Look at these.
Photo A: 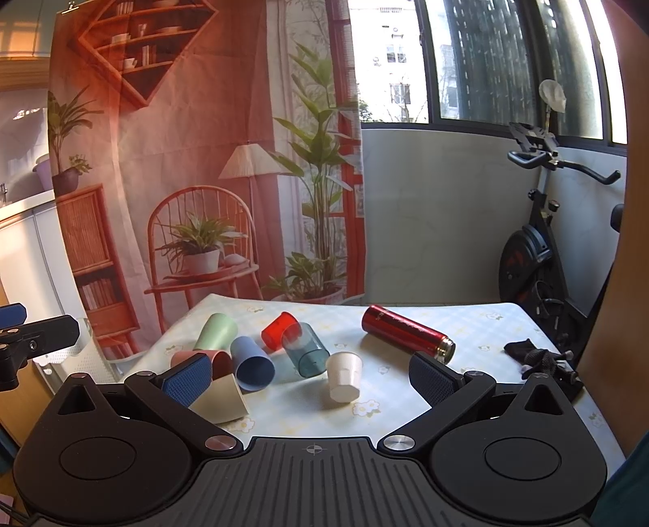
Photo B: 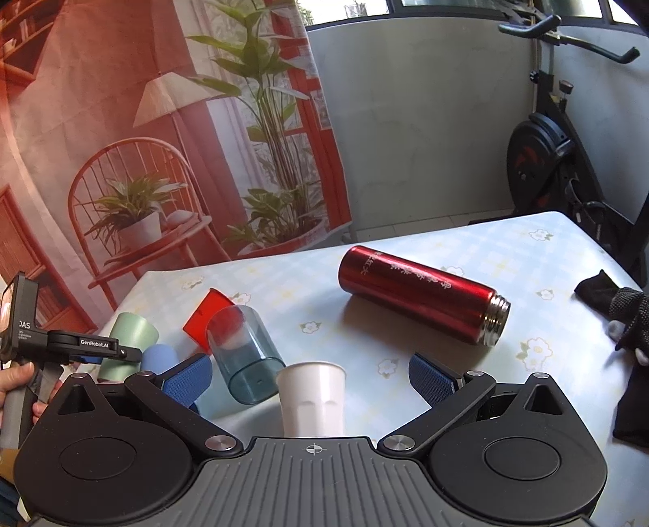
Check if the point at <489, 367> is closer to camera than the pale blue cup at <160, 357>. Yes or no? yes
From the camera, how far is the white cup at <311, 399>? about 0.23 m
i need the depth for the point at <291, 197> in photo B about 0.99 m
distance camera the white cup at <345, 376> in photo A about 0.45 m
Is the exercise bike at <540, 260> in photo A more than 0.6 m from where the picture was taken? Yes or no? yes
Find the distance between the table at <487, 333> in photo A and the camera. about 0.59 m
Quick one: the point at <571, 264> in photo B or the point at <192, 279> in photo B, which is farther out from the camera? the point at <192, 279> in photo B
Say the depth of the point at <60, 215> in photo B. about 0.63 m
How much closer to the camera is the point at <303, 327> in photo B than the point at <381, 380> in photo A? 0.13 m
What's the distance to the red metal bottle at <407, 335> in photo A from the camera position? about 0.55 m
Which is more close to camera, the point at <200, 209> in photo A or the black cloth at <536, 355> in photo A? the black cloth at <536, 355> in photo A
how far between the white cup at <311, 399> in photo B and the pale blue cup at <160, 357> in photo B about 0.19 m
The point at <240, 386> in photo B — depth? about 0.27 m
